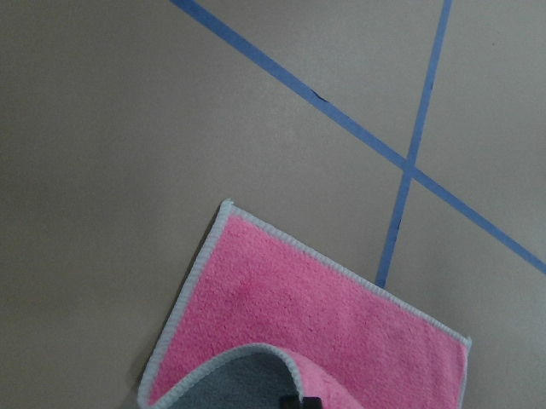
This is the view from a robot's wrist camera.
> Say the depth of the spot at column 65, row 388.
185 millimeters
> distance the spot at column 85, row 202 and the spot at column 114, row 310
56 millimeters
> So how far away from us is the spot at column 399, row 231 in this picture?
305 millimeters
> Quick one: depth of the spot at column 114, row 310?
199 millimeters
> What's the z-distance of the spot at column 287, row 48 from the camera?
271 millimeters
> Looking at this photo, what's the depth of the spot at column 26, row 155?
187 millimeters
> Range to the spot at column 85, row 202?
198 millimeters
